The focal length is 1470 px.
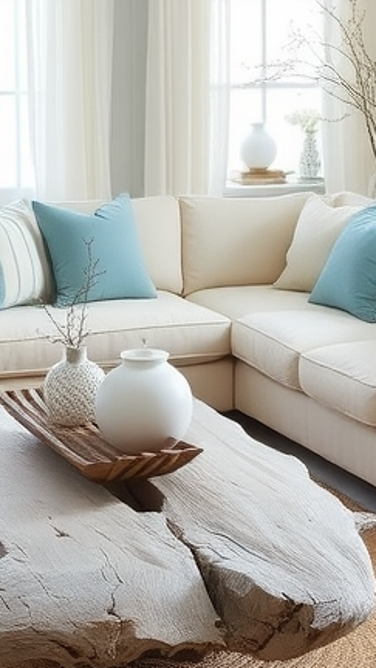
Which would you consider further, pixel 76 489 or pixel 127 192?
pixel 127 192

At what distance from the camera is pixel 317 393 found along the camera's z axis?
481cm

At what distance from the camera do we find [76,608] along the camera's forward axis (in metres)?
2.88

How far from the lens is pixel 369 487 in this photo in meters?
5.01

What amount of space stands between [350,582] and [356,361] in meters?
1.74

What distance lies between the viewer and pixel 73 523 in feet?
10.8

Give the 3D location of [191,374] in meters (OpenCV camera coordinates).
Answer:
(0.01, 0.15, 5.46)

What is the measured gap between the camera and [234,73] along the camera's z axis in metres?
7.00

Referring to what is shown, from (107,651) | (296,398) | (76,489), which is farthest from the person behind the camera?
(296,398)

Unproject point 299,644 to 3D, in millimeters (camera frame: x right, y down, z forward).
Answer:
(217, 601, 2924)

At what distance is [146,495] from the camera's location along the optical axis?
357 centimetres

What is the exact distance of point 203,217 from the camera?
607 cm

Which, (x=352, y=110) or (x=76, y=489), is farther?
(x=352, y=110)

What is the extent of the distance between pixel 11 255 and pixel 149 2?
70.8 inches

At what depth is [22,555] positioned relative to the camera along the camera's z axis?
3.09m

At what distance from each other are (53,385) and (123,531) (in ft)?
2.49

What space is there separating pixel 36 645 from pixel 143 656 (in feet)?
1.09

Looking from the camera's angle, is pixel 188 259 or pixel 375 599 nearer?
pixel 375 599

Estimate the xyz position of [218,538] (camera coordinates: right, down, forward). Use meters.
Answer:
(0.07, 0.43, 3.17)

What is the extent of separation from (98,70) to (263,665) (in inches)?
149

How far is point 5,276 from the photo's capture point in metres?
5.38

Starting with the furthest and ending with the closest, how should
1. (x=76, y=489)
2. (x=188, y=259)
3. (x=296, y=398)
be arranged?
(x=188, y=259) → (x=296, y=398) → (x=76, y=489)

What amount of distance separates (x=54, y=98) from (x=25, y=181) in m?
0.44
